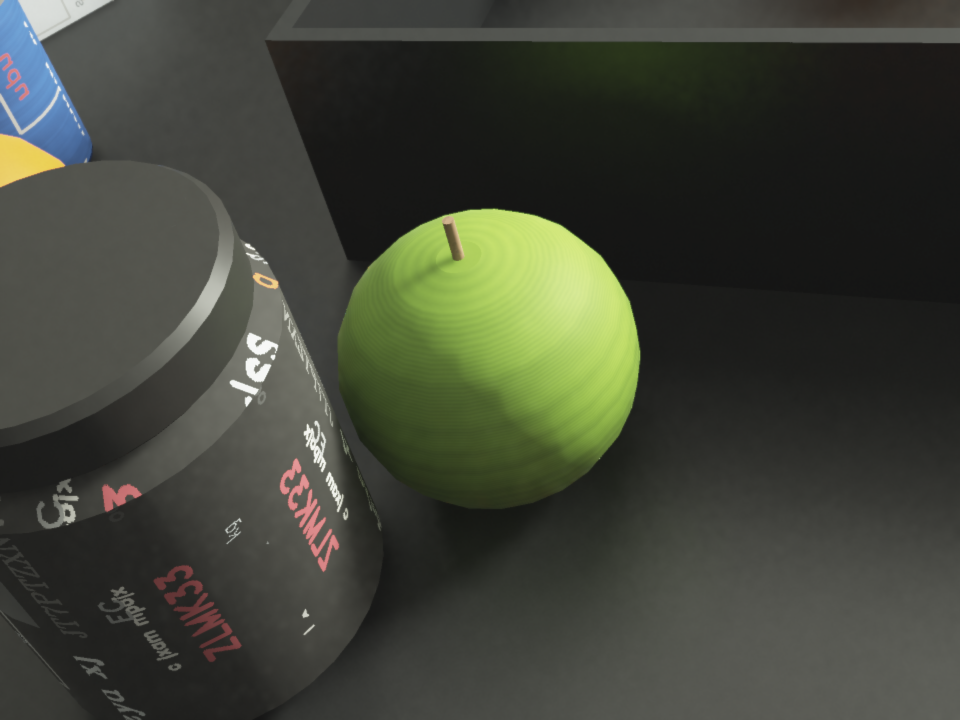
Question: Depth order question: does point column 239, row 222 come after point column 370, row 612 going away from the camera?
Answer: yes

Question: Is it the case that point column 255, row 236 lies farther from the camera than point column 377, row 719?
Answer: yes

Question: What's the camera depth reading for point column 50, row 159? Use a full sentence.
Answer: In camera coordinates, point column 50, row 159 has a depth of 346 millimetres.

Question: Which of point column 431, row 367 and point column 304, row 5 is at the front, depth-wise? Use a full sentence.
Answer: Weighing point column 431, row 367 against point column 304, row 5 for camera distance, the nearer is point column 431, row 367.

